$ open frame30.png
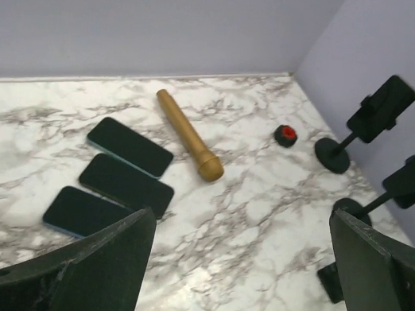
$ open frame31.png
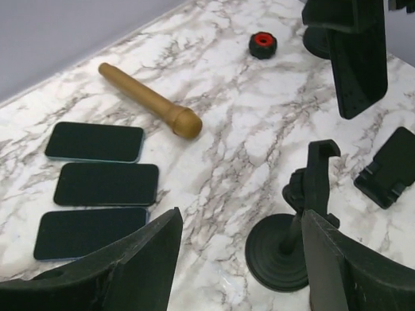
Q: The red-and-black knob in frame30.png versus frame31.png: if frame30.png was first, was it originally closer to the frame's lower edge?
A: yes
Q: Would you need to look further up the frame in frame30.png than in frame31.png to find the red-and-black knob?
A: no
